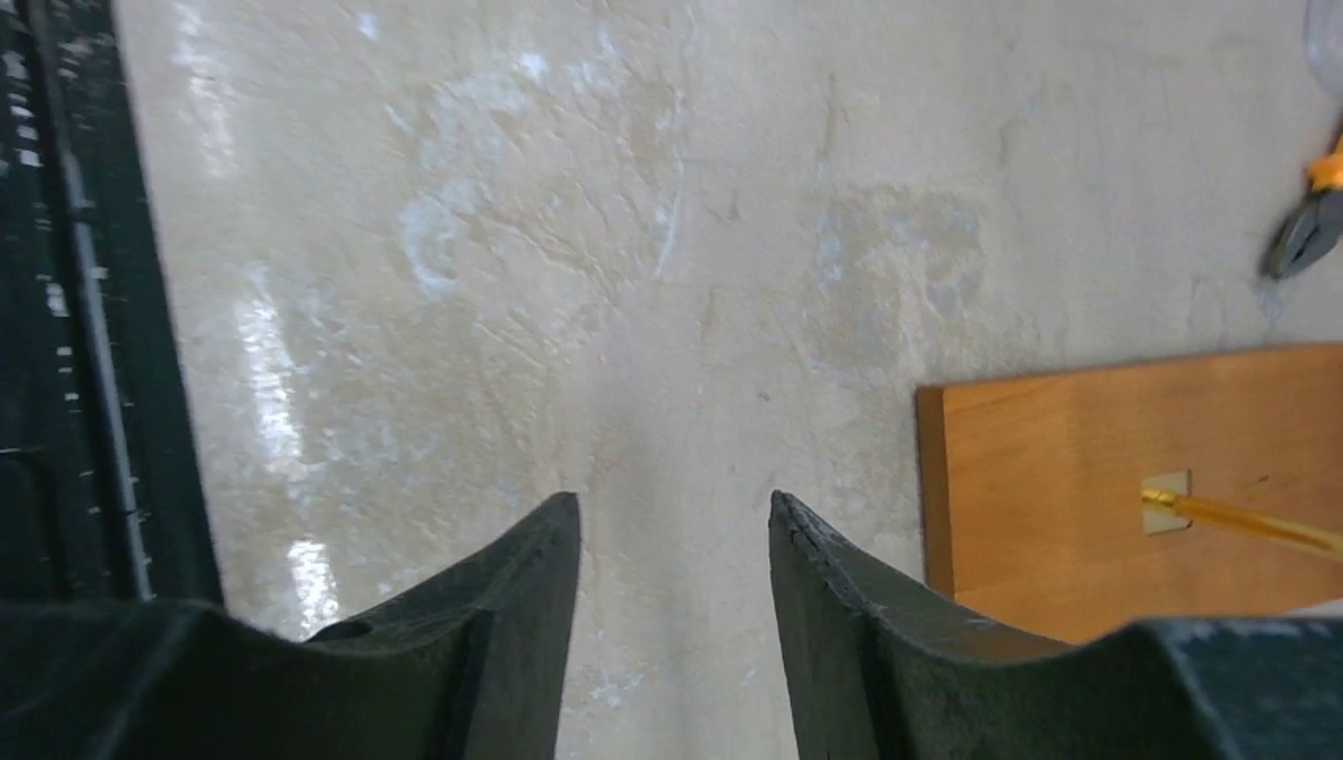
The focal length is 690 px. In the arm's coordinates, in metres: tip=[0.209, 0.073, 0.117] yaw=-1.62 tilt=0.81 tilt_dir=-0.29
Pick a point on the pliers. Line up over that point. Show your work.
Pliers: at (1302, 252)
Spot straight below the gripper: (608, 451)
Offset right in the picture ≈ 0.319 m
Offset up in the picture ≈ 0.083 m
Picture right, in the arm's axes = (cos(yaw), sin(yaw)) = (cos(-1.62), sin(-1.62)) = (-0.049, -0.999)
Picture up, in the arm's axes = (-sin(yaw), cos(yaw)) = (0.999, -0.049)
Move = offset right × picture right + offset up × picture up = 0.319 × (-0.049, -0.999) + 0.083 × (0.999, -0.049) = (0.067, -0.323) m
New position = tip + move = (0.209, 0.073) + (0.067, -0.323) = (0.276, -0.250) m
Distance to move = √(0.067² + (-0.323)²) = 0.330 m
Lined up to begin with (within 0.02 m)? 0.330 ≥ 0.02, so no
